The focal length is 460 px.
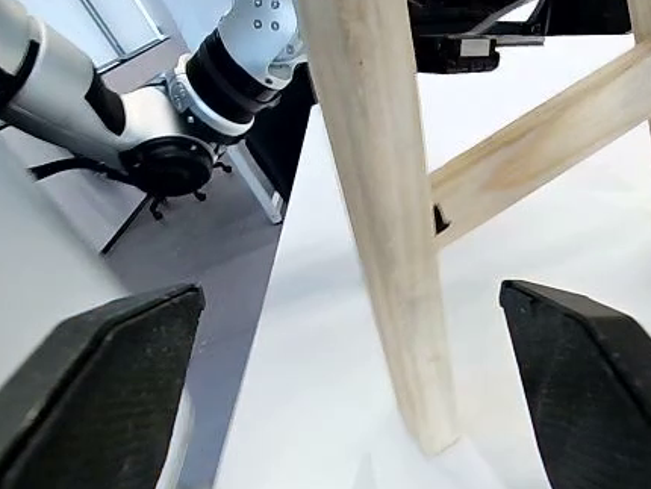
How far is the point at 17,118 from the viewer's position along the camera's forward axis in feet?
1.05

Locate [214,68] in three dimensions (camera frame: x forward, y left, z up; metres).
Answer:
(0.353, 0.082, 0.130)

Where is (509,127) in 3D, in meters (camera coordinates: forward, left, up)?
(0.192, -0.076, 0.048)

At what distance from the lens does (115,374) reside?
69mm

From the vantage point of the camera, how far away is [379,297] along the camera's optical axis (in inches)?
6.81

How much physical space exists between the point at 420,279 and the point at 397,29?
0.273ft

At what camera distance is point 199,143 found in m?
0.38

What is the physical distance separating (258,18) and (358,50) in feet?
0.77

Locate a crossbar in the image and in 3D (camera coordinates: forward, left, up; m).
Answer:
(550, 137), at (0.191, -0.093, 0.044)

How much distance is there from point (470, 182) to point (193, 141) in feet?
0.84

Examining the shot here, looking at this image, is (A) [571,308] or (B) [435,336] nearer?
(A) [571,308]

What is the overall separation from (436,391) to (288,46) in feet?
0.86

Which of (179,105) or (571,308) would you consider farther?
(179,105)

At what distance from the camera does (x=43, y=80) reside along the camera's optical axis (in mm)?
312

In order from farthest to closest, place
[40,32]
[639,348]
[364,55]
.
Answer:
[40,32] > [364,55] > [639,348]

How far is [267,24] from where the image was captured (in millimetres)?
331

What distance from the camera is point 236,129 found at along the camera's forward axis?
382 millimetres

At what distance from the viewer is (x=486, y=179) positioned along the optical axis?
0.610 ft
